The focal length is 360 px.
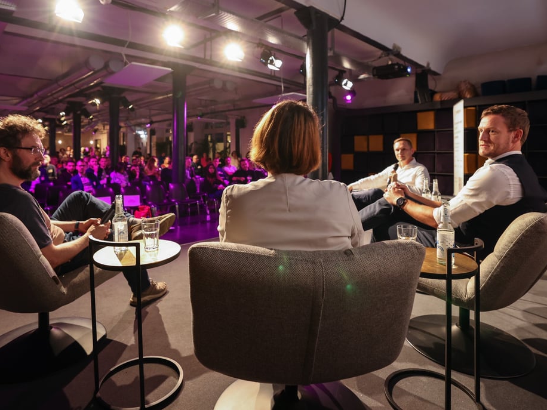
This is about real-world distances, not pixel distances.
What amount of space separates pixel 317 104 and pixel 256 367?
4.28 meters

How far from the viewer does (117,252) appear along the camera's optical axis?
202 cm

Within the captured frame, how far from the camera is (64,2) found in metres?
4.44

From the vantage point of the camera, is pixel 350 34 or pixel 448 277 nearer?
pixel 448 277

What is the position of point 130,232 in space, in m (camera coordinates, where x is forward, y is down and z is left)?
(2.43, 0.19, 0.98)

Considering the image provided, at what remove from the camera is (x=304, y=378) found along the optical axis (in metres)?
1.23

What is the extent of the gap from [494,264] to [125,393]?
6.74 ft

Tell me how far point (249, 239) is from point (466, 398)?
1491mm

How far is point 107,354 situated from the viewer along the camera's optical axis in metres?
2.24

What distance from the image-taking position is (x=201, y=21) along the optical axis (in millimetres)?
5984

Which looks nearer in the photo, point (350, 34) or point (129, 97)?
point (350, 34)

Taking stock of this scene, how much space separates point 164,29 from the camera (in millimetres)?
5528

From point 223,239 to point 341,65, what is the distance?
744cm

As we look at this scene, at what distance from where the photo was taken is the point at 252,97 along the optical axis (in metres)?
12.5

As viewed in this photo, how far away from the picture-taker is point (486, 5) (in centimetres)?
659

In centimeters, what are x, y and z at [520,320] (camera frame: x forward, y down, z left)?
(284, 87, -185)

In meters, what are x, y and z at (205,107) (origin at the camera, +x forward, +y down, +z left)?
(15.53, -4.24, 2.96)

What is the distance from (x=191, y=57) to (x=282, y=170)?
6.94 m

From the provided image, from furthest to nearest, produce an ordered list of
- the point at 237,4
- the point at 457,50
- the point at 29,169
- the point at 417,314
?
the point at 457,50 → the point at 237,4 → the point at 417,314 → the point at 29,169

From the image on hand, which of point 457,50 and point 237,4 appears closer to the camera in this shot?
point 237,4

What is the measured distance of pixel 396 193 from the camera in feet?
9.01

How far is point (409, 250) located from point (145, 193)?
6.45 m

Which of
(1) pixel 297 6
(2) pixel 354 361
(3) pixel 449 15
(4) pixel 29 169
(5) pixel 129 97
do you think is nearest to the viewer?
(2) pixel 354 361
